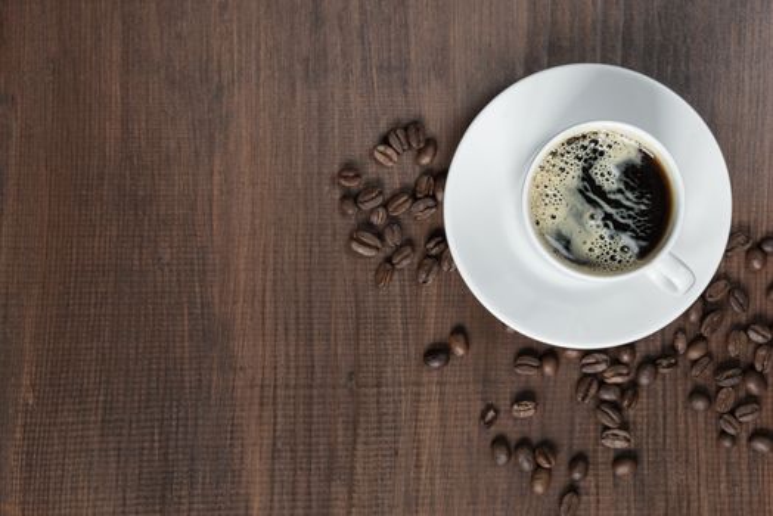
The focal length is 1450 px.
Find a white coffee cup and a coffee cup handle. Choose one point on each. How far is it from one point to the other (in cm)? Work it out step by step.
White coffee cup: pixel (661, 255), depth: about 68.6 cm
Coffee cup handle: pixel (671, 274), depth: about 69.3 cm
Gap across the image: about 1.1 cm
Depth gap = 69.3 - 68.6 = 0.7 cm
Straight-line distance = sqrt(gap across the image^2 + depth gap^2) = sqrt(1.1^2 + 0.7^2) = 1.3 cm
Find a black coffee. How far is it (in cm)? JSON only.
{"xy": [601, 202], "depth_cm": 70.6}
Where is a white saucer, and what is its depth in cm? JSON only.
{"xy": [503, 226], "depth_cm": 72.5}
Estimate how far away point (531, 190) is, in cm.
70.5
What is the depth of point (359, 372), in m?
0.771
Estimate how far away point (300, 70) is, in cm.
77.2
